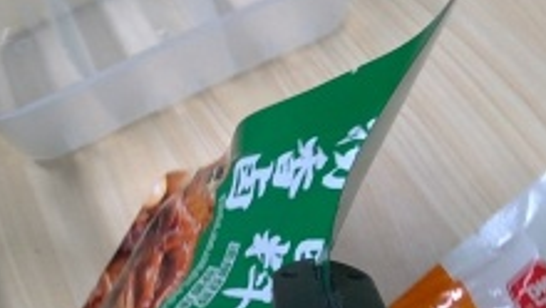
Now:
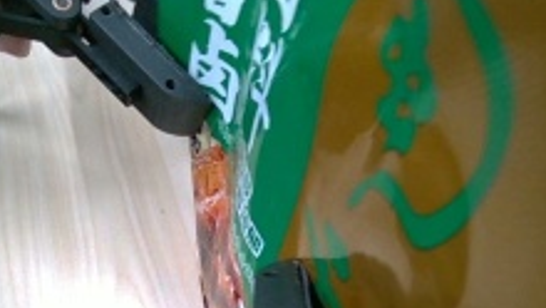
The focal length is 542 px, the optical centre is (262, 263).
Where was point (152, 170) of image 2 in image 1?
[24, 208]
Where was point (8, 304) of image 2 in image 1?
out of view
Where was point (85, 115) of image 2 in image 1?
out of view
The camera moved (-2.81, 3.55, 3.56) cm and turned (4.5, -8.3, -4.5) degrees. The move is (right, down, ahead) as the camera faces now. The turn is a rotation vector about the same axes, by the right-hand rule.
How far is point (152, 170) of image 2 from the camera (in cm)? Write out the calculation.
In image 1: (24, 208)
Lens distortion: small
With the camera's turn undone = (24, 208) rotated by (-4.5, 8.3, 4.5) degrees = (117, 238)
Parallax in y = 238 - 170 = 68 px
Pixels from centre = 238 - 263 = -25 px
Depth = (focal length × move down - pixels from centre × move ahead) / parallax = (542 × 3.55 - (-25) × 3.56) / 68 = (1924.1 - (-89)) / 68 = 2013.1 / 68 = 29.6 cm
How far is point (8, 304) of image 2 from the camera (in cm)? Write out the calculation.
In image 1: out of view, so can't triangulate
Depth by eye ≈ 26.7 cm
